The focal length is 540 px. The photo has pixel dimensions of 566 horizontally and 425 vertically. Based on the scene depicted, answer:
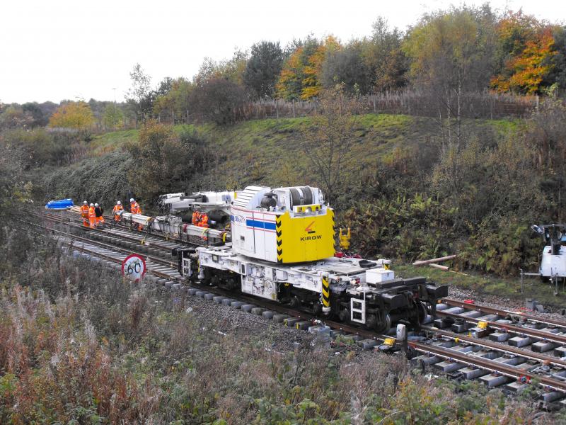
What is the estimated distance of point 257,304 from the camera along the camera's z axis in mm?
13852

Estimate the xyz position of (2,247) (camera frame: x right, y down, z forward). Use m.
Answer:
(-7.80, 0.97, 14.93)

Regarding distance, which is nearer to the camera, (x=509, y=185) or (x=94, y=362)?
(x=94, y=362)

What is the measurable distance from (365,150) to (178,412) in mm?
21430

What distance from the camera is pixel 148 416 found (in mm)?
5730

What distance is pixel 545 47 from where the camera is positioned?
31219 millimetres

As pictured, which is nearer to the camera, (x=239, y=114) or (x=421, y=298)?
(x=421, y=298)

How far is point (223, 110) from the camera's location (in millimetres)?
40062

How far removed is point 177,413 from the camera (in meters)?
5.97

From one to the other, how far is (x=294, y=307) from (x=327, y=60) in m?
28.9

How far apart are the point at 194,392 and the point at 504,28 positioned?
1354 inches

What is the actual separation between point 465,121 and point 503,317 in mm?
13274

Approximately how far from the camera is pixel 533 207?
16562 millimetres

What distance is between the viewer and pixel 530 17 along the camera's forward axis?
34.5 metres

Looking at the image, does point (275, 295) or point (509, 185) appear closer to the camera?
point (275, 295)

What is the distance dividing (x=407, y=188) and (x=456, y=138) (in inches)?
106

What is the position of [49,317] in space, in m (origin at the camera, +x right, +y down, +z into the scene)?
(-3.77, 1.70, 8.68)

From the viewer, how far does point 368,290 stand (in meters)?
10.9

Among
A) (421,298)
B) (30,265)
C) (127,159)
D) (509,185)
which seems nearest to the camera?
(421,298)

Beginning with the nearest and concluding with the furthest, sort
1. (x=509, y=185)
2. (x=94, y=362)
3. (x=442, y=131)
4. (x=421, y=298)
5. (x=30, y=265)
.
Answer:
(x=94, y=362), (x=421, y=298), (x=30, y=265), (x=509, y=185), (x=442, y=131)

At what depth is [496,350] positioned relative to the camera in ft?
32.6

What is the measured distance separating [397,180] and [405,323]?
36.6 feet

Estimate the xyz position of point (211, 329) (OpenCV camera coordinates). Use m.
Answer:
(-1.38, 2.25, 10.32)
